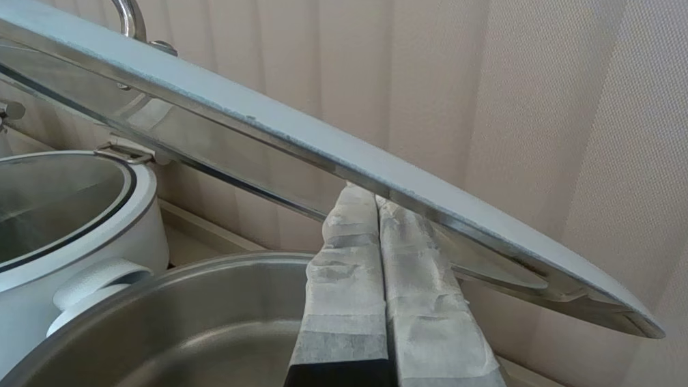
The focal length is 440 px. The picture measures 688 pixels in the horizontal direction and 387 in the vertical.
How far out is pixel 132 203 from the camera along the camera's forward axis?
469 mm

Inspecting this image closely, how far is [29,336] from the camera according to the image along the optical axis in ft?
1.257

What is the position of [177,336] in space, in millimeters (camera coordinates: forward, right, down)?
(376, -149, 127)

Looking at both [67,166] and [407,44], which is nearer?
[407,44]

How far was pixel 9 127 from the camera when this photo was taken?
0.974 metres

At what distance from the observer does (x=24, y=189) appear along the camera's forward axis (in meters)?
0.577

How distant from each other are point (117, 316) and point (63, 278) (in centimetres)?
9.4

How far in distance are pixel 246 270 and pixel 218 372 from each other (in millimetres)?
89

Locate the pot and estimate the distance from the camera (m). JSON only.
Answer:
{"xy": [175, 347], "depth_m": 0.374}

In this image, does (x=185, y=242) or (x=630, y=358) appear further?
(x=185, y=242)

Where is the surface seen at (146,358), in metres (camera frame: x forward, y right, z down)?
(0.357, -0.168, 0.140)

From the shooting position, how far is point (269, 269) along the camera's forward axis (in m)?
0.377

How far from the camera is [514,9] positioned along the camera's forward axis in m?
0.303

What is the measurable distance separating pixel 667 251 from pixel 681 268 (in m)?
0.014

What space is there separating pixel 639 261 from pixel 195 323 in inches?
14.20

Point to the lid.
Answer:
[284, 136]

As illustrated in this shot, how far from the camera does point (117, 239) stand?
43.0 centimetres

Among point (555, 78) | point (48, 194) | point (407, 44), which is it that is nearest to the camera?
point (555, 78)

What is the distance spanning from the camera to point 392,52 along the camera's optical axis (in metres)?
0.367
